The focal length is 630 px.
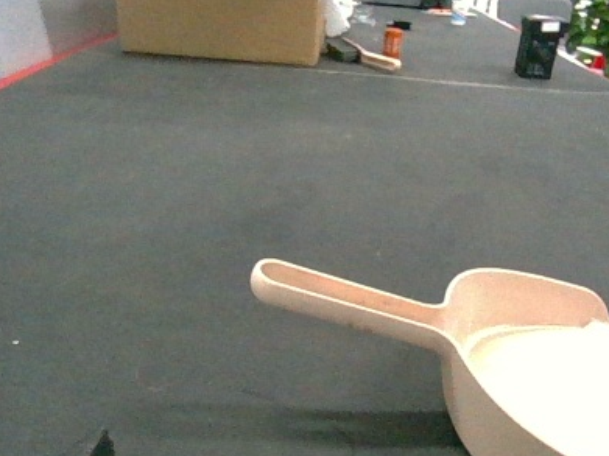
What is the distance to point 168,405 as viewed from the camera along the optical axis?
0.416 metres

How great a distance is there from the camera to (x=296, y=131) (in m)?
1.025

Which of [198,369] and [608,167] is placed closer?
[198,369]

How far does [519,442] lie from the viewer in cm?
32.2

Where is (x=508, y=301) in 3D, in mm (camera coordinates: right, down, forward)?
(165, 59, 496)

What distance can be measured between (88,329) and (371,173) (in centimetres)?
48.1

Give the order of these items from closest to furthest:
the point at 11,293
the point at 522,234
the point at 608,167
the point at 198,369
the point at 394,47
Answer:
the point at 198,369
the point at 11,293
the point at 522,234
the point at 608,167
the point at 394,47

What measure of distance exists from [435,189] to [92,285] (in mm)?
457

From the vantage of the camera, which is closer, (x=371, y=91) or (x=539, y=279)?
(x=539, y=279)

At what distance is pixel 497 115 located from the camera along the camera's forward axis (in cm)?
119.2

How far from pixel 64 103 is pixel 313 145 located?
44.7cm

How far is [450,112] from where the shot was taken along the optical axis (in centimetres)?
118.5

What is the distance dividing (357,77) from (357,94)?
171 millimetres

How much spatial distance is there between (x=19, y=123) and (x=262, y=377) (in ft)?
2.375

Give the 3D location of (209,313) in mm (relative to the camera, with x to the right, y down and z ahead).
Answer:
(-78, 72, 521)

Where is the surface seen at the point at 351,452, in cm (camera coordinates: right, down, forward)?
(2.9, 14.1, 37.9)

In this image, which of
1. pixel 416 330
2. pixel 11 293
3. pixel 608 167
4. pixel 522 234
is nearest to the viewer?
pixel 416 330

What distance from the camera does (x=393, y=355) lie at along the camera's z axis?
47.2 centimetres

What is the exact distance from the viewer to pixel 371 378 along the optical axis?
0.445 m

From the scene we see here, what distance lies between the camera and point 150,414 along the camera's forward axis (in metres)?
0.407

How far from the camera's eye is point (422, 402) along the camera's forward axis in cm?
42.4

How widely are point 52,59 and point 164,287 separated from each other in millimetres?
1032
